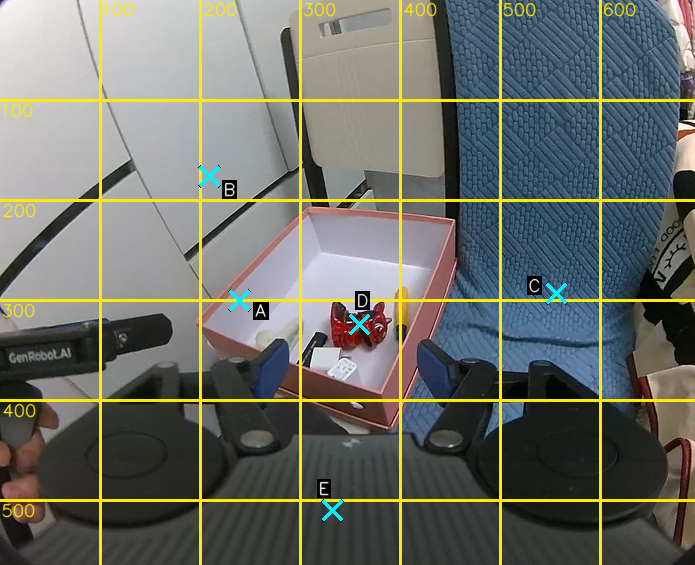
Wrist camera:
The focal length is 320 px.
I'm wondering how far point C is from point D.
about 364mm
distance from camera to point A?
about 508mm
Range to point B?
about 614mm
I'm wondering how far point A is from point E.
about 504mm
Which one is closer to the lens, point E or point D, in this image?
point E
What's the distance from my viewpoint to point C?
about 497mm
